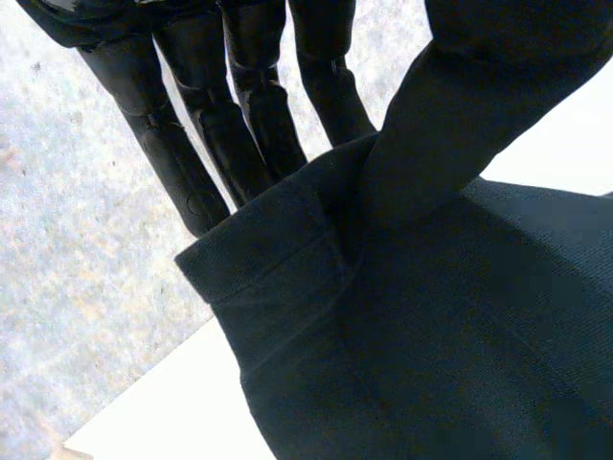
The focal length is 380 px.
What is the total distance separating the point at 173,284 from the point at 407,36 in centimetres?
71.9

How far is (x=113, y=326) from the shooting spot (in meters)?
0.63

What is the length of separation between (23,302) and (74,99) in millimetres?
325

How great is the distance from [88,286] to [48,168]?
0.20 metres

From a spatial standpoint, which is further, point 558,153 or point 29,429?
point 29,429

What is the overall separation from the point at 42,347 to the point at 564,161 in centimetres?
79.3

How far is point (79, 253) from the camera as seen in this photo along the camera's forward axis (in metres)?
0.60

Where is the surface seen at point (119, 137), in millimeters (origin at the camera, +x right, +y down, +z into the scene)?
(-308, -157, 612)

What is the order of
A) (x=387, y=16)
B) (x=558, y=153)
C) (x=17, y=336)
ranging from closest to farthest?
(x=558, y=153) → (x=17, y=336) → (x=387, y=16)

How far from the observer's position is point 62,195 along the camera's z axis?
58.6 centimetres

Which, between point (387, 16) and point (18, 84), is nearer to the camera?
point (18, 84)

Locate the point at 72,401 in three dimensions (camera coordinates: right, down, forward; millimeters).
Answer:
(-387, 276, 612)

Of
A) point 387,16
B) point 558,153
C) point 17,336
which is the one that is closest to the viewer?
point 558,153

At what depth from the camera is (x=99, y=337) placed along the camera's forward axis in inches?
24.50

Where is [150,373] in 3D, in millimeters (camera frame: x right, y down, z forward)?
(-271, 242, 647)

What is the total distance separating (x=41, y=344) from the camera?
0.59m

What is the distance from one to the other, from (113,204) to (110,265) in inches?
4.02

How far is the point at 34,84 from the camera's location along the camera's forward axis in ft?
1.84

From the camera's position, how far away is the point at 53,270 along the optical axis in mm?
588

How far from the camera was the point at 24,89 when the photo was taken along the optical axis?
55.5 cm

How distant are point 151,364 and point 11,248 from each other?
288 mm

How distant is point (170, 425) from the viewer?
467 mm
